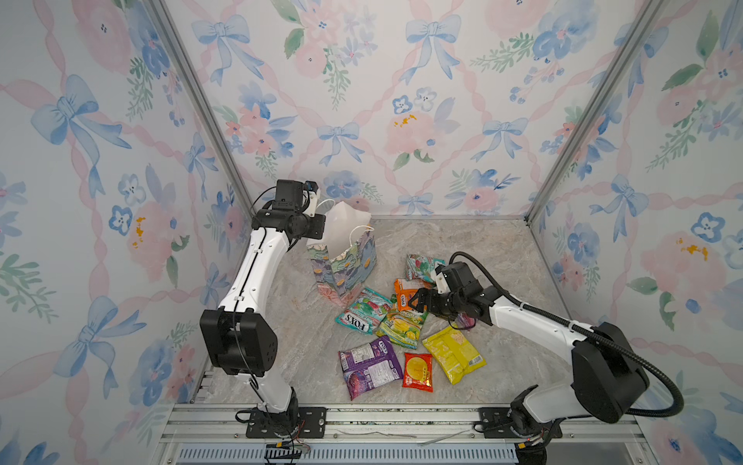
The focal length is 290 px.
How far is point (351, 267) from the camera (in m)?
0.846
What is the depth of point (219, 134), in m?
0.949
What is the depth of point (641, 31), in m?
0.729
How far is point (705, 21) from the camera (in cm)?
61.1
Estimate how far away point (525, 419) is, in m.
0.656
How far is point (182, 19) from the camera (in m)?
0.736
